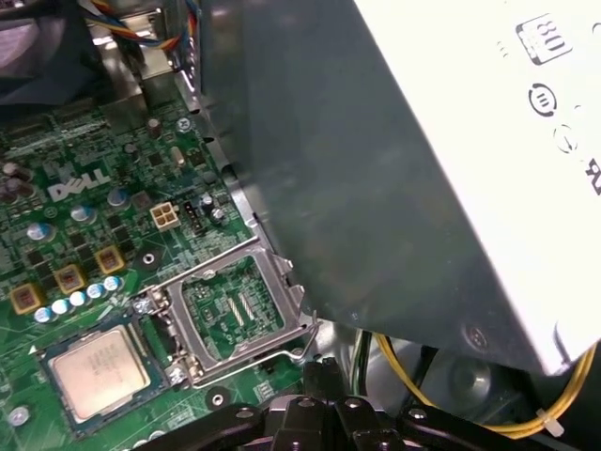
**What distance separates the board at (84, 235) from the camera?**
Around 173mm

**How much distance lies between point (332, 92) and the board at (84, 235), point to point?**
Around 147mm

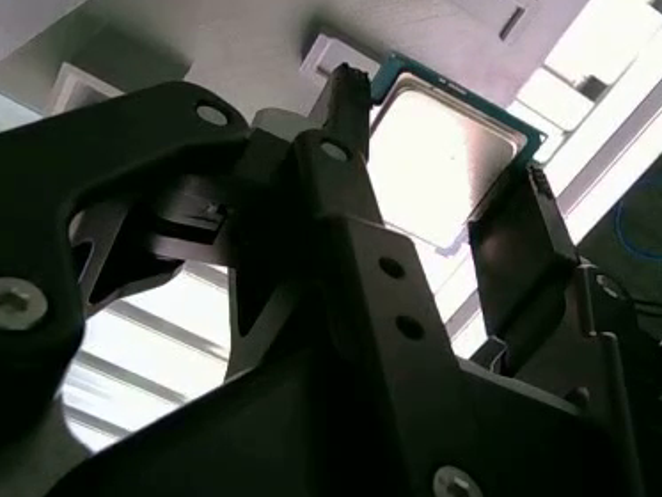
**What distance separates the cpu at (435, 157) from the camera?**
Around 147mm

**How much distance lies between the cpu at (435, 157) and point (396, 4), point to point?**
Around 113mm

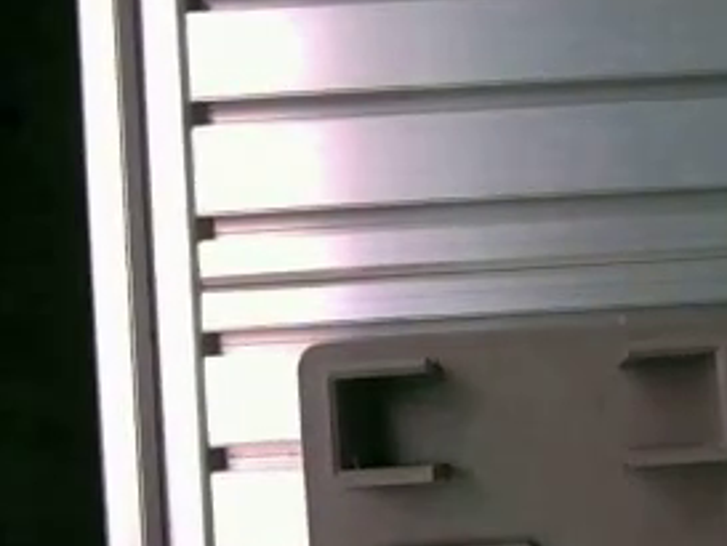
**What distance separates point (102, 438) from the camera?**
Around 381mm

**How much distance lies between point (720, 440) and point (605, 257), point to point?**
Around 84mm

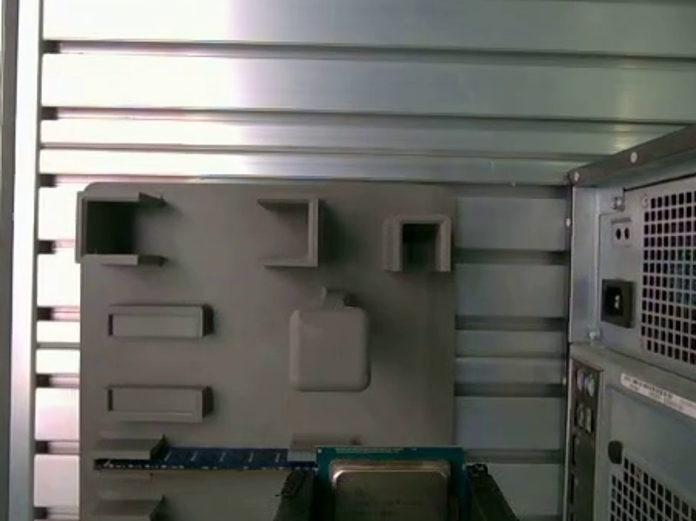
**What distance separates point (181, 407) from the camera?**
Around 346mm

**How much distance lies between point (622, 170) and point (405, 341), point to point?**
Around 150mm

